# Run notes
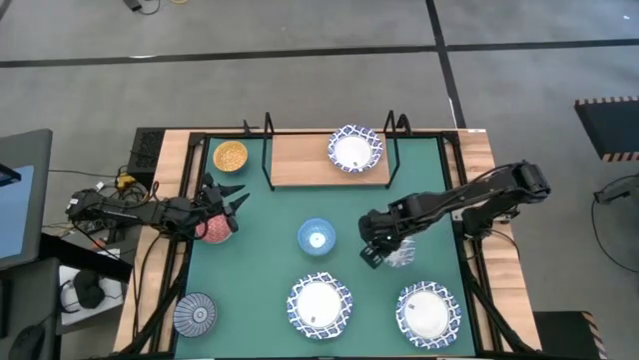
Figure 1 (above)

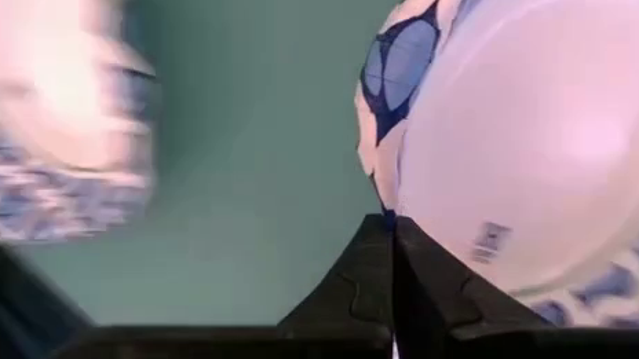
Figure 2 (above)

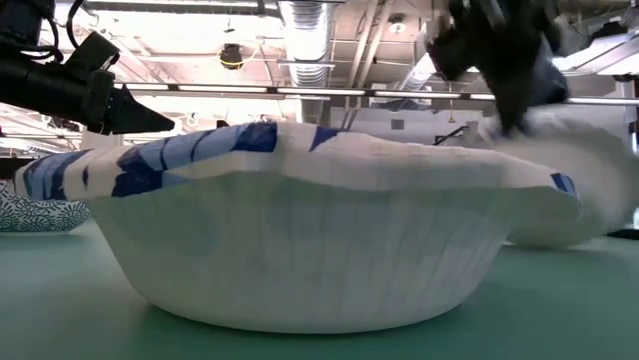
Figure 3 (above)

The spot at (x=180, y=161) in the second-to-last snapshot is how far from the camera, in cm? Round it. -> 27 centimetres
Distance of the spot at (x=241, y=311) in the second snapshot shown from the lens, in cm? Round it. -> 29 centimetres
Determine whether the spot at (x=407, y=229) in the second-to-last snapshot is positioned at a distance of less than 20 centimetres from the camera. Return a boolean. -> true
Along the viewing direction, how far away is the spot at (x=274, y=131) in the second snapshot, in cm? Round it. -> 24 centimetres
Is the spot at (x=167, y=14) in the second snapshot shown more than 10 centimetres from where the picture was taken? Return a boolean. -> true
